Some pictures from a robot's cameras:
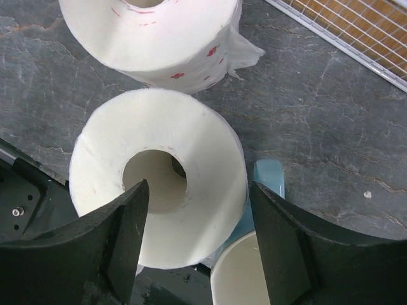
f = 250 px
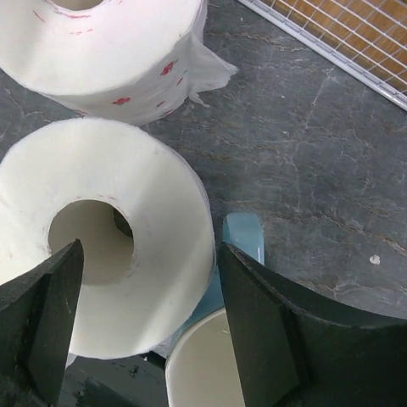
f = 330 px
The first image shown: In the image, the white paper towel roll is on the left.
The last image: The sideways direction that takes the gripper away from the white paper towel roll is right.
